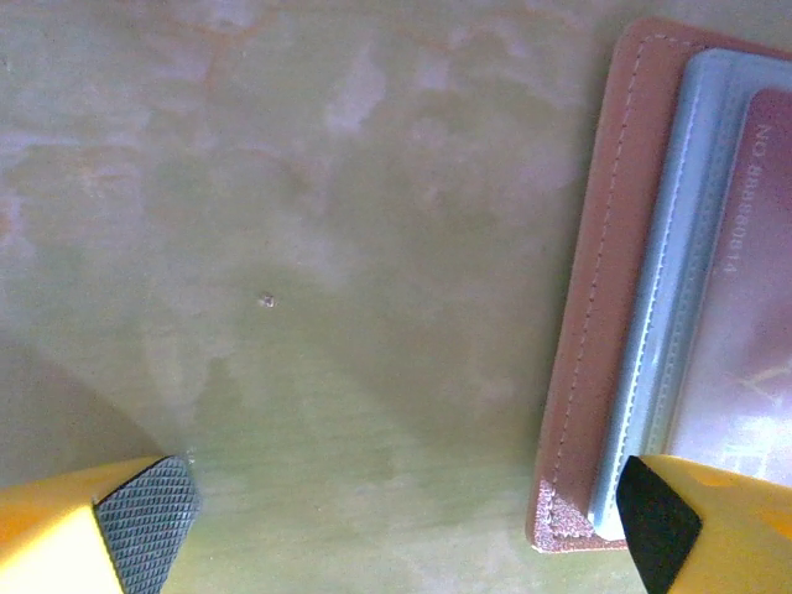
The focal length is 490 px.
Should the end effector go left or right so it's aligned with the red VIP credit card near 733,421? Right.
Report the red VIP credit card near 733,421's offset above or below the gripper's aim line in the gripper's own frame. Up: 3 mm.
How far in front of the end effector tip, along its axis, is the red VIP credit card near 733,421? 6 mm.
